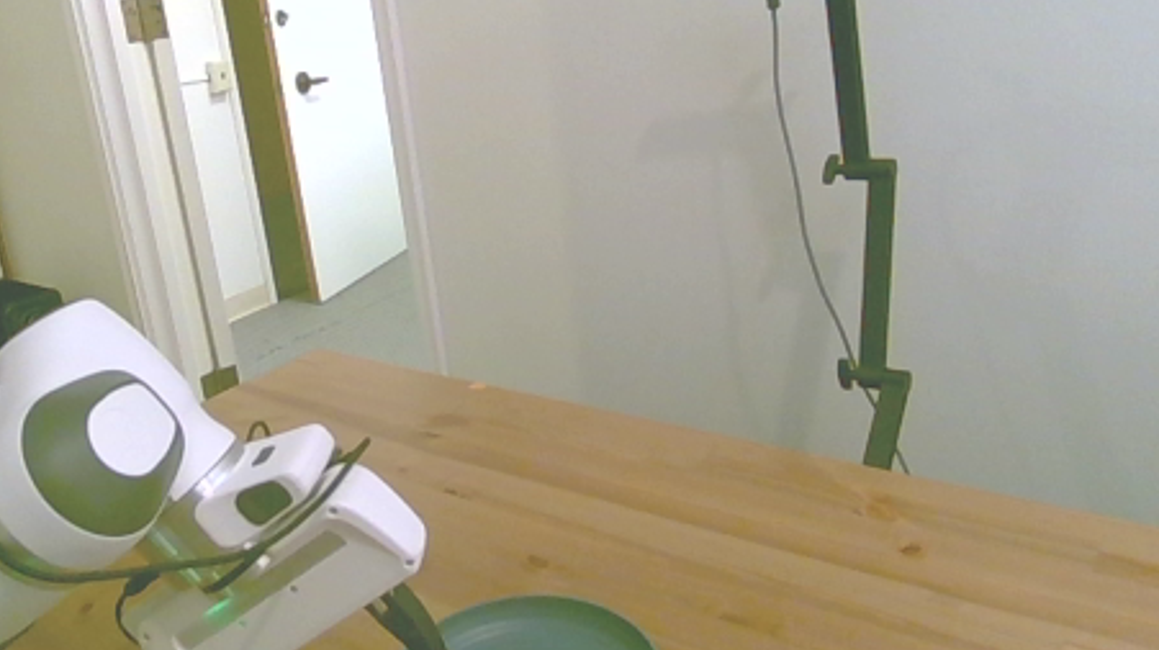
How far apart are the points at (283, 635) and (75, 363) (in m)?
0.214
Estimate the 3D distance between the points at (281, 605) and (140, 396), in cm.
16.7
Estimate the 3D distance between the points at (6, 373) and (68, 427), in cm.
8.4
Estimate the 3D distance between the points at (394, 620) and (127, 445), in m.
0.207
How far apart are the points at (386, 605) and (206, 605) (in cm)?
11.4
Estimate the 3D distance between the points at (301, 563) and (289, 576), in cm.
1.1
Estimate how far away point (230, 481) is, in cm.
59.3
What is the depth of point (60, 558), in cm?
49.6
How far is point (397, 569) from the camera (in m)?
0.599
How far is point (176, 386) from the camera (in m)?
0.606
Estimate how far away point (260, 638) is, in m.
0.626
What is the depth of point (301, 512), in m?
0.587
